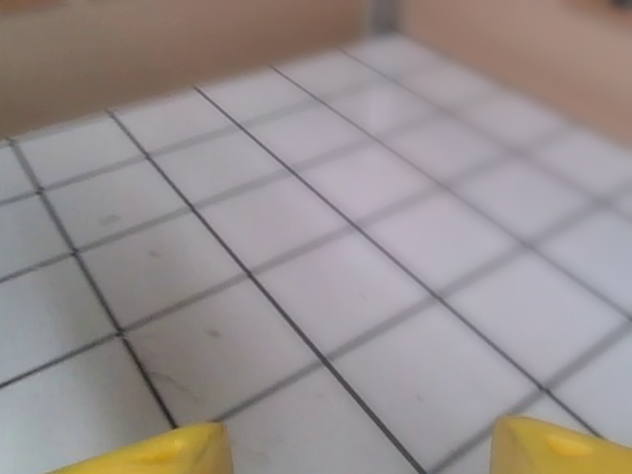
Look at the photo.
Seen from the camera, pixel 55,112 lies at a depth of 27.1 inches.
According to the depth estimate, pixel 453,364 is 15.5 inches from the camera.
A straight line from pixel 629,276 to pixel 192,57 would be 21.8 inches long.
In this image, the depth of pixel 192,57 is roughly 29.5 inches.
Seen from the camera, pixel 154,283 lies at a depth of 18.0 inches.
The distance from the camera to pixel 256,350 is 16.0 inches.
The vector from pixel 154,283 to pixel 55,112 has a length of 13.3 inches.
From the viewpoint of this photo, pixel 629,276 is 17.8 inches away.
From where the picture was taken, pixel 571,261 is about 18.4 inches away.
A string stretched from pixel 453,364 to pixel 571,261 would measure 5.8 inches.
